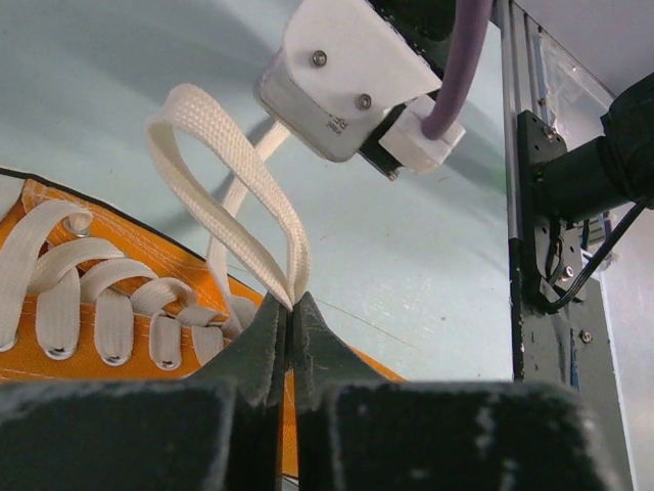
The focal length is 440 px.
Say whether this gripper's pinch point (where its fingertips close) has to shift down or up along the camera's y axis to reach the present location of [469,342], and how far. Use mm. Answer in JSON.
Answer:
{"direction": "down", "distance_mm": 49}

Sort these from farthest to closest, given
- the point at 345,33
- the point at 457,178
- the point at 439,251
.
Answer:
1. the point at 457,178
2. the point at 439,251
3. the point at 345,33

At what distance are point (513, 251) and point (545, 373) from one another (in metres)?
0.101

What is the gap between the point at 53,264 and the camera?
13.5cm

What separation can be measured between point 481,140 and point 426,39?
0.247m

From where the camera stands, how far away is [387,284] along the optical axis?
0.287m

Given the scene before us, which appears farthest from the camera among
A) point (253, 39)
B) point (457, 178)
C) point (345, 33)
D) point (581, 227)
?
point (581, 227)

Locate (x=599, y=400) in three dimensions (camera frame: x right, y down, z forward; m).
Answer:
(0.219, 0.125, 0.366)

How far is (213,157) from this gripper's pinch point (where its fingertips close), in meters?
0.130

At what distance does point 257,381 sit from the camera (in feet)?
0.244

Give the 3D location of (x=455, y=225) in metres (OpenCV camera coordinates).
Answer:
(0.100, -0.016, 0.351)

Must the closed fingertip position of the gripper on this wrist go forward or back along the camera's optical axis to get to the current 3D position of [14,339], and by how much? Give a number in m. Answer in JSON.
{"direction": "back", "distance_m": 0.024}

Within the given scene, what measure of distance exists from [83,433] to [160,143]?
3.39 inches

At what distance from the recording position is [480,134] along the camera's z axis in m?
0.423

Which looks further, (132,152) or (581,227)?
(581,227)

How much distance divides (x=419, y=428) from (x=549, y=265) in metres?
0.396

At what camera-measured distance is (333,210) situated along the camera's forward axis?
11.18 inches

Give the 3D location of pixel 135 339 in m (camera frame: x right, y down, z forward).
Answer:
(-0.063, 0.031, 0.140)

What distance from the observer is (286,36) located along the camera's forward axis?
13.6 centimetres

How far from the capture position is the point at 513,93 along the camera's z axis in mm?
493

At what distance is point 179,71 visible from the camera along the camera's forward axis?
0.831ft

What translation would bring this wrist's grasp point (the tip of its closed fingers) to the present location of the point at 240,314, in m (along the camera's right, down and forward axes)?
(-0.018, 0.006, 0.003)

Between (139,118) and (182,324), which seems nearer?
(182,324)

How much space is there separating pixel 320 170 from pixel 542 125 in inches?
12.19

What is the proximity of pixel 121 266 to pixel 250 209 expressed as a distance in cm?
10.9

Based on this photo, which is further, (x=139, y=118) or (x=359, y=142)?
(x=139, y=118)

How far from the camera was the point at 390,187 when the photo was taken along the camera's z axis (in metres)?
0.323
